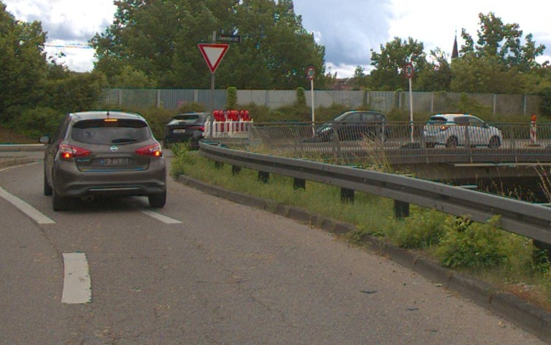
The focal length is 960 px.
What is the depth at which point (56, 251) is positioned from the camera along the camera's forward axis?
37.1 feet

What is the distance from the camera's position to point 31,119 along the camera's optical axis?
46783 millimetres

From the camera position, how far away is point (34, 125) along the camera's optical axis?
47033 millimetres

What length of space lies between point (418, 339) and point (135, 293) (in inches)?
113

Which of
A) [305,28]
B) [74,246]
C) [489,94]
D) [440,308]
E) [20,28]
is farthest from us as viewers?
[305,28]

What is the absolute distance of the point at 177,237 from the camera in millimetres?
12528

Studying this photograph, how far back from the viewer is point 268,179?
59.8ft

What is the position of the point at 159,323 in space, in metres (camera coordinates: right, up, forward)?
(-0.87, -1.08, 7.48)

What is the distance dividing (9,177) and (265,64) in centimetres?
4867

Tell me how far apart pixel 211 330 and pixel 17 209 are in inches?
374

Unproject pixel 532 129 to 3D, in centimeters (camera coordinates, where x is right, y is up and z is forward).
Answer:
(1262, 198, 4654)

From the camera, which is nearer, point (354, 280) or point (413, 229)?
point (354, 280)

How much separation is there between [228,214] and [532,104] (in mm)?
45422

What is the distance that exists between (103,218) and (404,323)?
8.27 meters

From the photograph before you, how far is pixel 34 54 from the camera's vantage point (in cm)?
4727

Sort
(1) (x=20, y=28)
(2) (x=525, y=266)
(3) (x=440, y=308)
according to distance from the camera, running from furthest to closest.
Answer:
(1) (x=20, y=28) > (2) (x=525, y=266) > (3) (x=440, y=308)

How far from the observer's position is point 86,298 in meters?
8.47

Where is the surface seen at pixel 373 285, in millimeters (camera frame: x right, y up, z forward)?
(914, -1002, 9010)

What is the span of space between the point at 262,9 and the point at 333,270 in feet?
228

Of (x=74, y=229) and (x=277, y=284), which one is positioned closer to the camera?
(x=277, y=284)

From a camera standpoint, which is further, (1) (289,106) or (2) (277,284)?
(1) (289,106)

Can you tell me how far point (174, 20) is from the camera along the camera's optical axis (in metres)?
75.3

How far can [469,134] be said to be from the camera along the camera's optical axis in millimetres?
40952
